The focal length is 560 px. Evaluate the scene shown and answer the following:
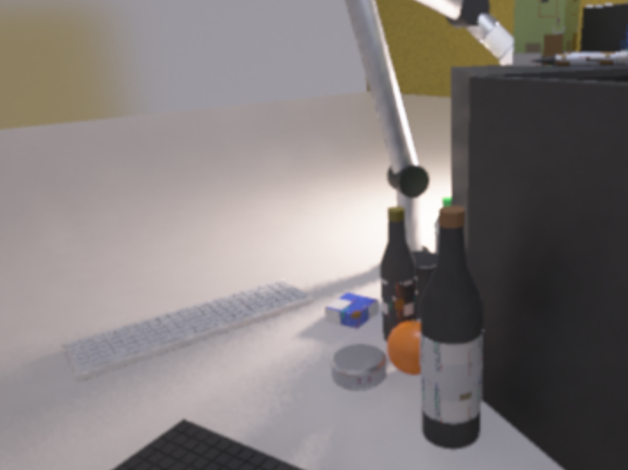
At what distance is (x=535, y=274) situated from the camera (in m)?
0.607

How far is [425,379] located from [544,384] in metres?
0.140

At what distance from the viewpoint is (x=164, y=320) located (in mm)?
1075

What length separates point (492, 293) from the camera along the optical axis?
693 mm

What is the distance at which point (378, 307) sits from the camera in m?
1.049

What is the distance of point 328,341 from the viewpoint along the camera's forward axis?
38.23 inches

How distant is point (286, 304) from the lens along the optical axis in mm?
1097

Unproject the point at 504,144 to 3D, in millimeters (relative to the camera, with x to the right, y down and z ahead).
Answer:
(215, -102, 621)

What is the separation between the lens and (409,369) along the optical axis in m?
0.815

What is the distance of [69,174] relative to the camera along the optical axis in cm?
261.6

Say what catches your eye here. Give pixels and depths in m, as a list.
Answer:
- can (358, 367): 0.817 m
- bottle (397, 274): 0.893 m

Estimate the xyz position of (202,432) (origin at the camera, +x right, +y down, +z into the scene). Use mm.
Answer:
(-143, 258, 741)
